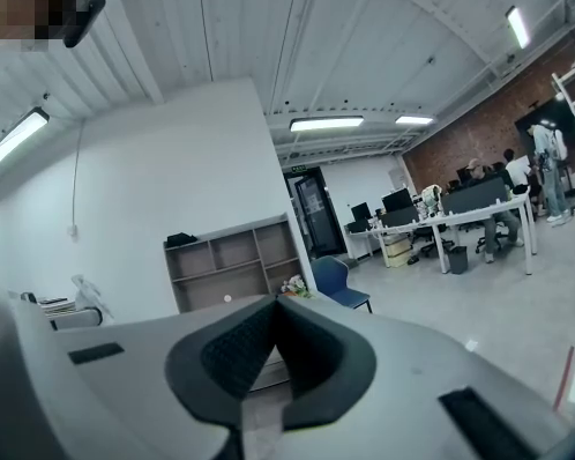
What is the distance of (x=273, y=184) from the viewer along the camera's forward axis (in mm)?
1339

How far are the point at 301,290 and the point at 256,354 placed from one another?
44.44 inches

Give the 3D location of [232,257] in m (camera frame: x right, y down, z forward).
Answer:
(-0.399, 0.205, 1.238)

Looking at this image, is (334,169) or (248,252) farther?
(334,169)

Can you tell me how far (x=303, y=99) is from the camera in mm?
2041

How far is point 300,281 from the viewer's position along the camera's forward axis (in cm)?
118.8

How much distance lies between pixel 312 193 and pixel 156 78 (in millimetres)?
3824

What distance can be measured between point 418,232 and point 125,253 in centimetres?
422.3

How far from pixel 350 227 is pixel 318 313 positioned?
4203 mm

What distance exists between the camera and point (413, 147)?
423.5 cm

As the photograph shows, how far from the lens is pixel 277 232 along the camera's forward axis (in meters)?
1.336

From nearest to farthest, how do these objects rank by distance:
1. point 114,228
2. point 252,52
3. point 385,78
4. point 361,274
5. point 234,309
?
1. point 234,309
2. point 114,228
3. point 252,52
4. point 385,78
5. point 361,274

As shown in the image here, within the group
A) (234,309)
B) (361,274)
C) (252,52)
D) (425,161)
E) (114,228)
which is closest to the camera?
(234,309)

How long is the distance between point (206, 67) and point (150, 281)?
1966 millimetres

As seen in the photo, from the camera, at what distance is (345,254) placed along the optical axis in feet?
14.086

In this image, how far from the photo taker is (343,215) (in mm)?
4346

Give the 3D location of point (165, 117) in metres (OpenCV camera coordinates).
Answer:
(-1.116, -1.005, 1.161)

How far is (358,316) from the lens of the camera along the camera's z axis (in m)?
0.081

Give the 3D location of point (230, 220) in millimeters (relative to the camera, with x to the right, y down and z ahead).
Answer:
(-419, -67, 1230)

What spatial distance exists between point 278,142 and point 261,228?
2244mm

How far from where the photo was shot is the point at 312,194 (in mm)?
4288

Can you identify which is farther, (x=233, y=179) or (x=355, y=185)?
(x=355, y=185)

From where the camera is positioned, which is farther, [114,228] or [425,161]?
[425,161]
